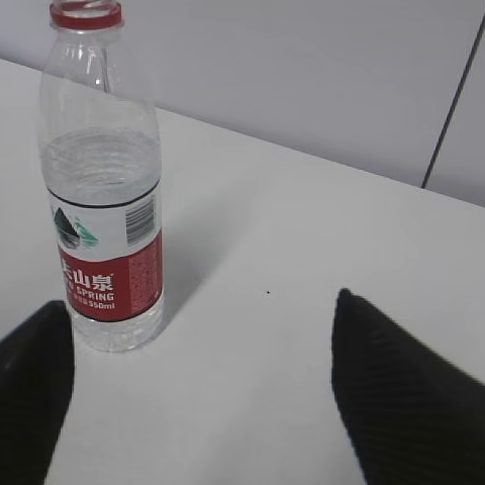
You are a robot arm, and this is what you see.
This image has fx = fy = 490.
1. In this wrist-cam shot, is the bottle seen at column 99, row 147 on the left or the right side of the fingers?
Left
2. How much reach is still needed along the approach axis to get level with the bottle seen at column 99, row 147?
12.9 cm
